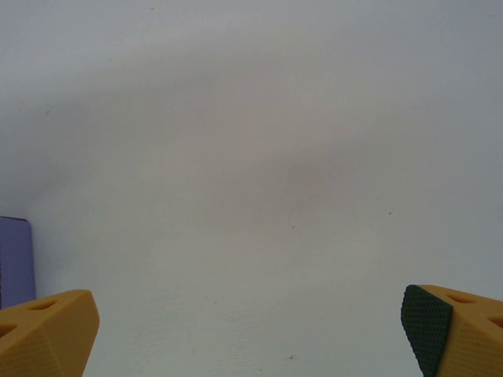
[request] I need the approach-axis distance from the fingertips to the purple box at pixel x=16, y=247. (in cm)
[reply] 13.9 cm
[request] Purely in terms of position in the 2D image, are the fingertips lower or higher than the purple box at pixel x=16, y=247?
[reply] lower
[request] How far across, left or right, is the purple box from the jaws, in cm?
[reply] 20.1 cm to the left
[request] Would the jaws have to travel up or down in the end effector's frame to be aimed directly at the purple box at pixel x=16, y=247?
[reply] down
